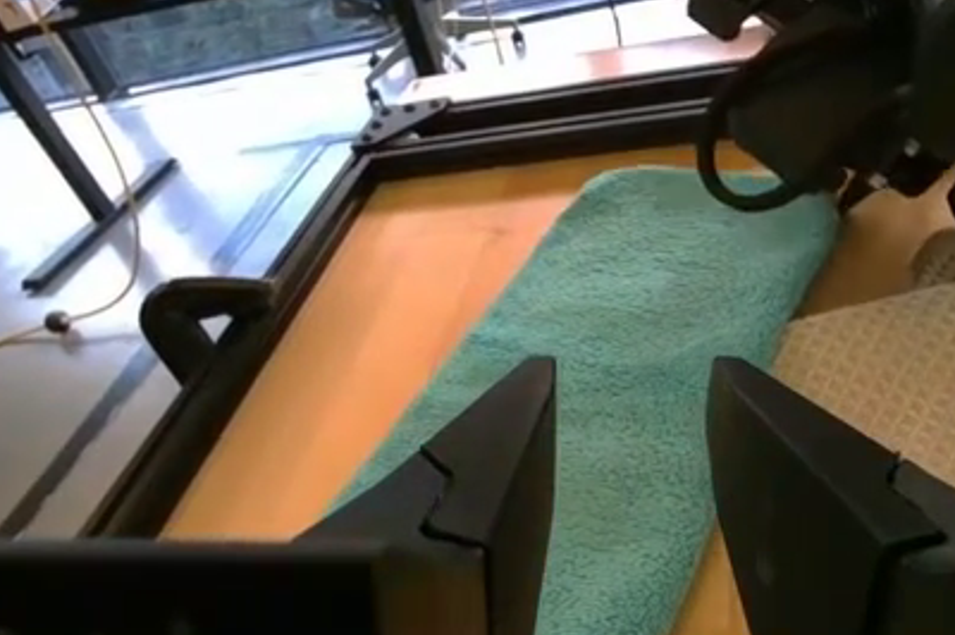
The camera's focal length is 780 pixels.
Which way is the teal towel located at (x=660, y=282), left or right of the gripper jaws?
It's right for the teal towel.
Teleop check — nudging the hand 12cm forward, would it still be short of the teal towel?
Yes.
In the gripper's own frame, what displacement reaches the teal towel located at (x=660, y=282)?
Move the gripper 3.4cm to the right, 8.5cm down and 26.1cm forward.
